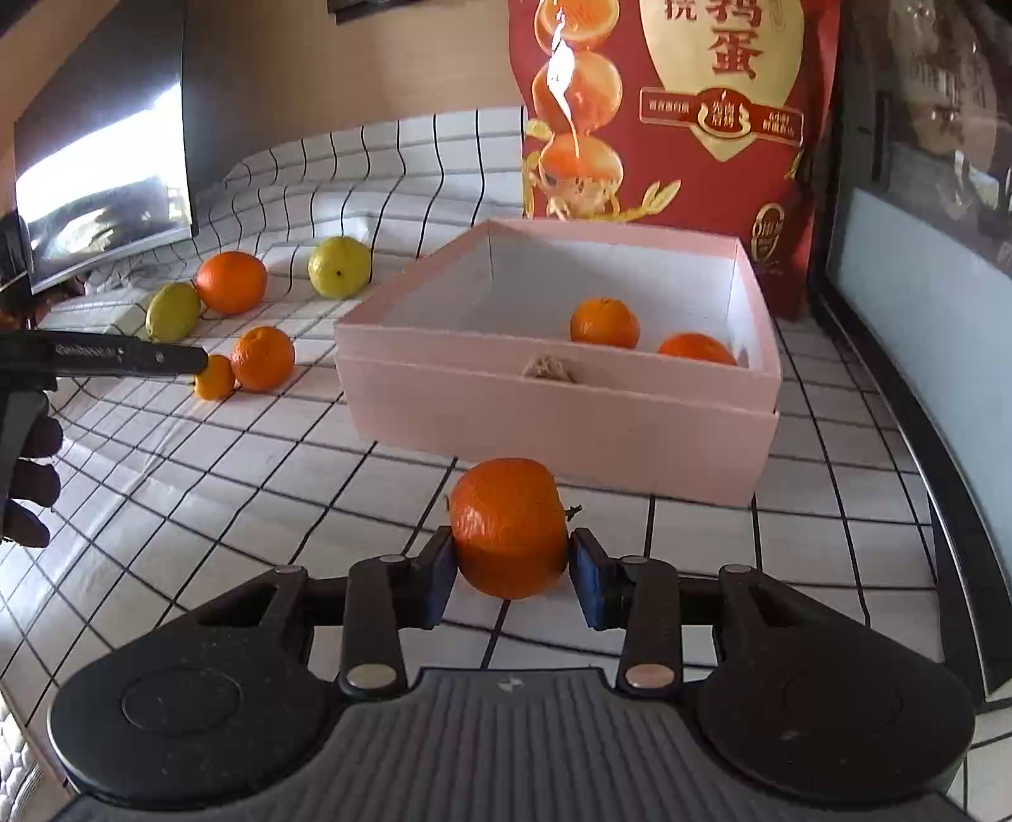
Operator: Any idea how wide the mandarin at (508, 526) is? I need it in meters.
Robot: 0.030 m.
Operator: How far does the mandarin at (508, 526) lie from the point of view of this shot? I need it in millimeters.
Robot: 117 mm.
